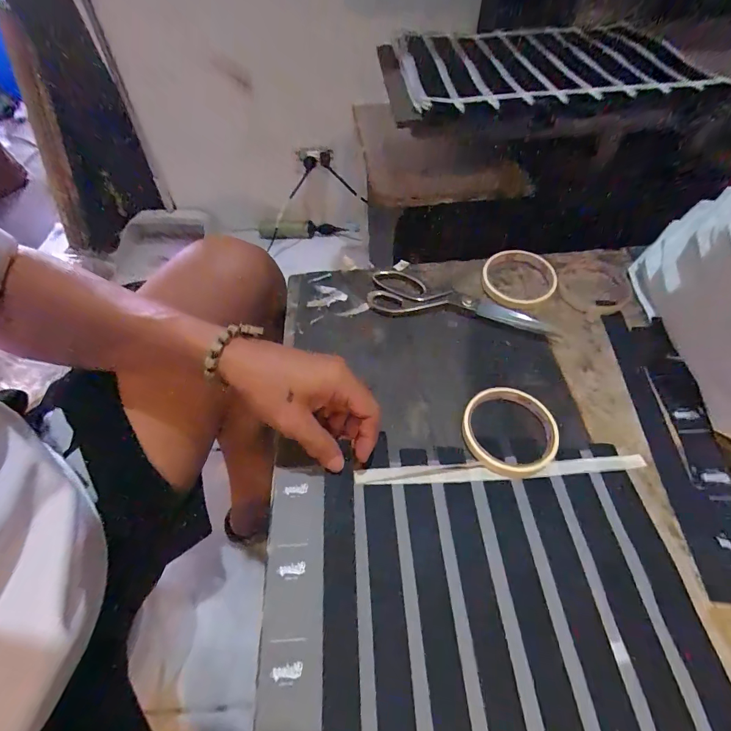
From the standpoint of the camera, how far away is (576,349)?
16.85 inches

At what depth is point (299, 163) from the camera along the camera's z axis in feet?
3.191

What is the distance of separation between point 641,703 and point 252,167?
1.288 m

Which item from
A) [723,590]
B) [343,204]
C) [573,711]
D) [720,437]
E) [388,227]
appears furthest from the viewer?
[343,204]

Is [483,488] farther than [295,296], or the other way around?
[295,296]

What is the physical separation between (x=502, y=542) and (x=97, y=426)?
41.4 centimetres

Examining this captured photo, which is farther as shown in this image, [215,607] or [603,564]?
[215,607]

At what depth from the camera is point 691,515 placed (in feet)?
1.073

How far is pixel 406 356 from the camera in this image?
0.425m

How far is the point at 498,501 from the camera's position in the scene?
0.333 metres

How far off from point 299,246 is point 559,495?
1028 mm

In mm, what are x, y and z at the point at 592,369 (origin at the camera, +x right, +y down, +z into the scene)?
(249, 4, 414)

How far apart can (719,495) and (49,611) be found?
1.708ft

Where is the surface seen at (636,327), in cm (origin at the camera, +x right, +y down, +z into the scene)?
(31.5, -4.4, 44.0)

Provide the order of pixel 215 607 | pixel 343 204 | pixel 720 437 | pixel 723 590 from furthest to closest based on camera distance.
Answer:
pixel 343 204, pixel 215 607, pixel 720 437, pixel 723 590

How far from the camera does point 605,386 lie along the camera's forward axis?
403 mm

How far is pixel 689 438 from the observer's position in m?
0.366

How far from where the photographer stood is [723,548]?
1.018ft

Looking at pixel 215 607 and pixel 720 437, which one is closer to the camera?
pixel 720 437

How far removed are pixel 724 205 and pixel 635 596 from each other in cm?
42.0

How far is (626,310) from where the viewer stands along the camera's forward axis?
447 millimetres

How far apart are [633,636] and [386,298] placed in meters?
0.379

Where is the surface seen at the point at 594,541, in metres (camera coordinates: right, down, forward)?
(0.191, 0.146, 0.315)
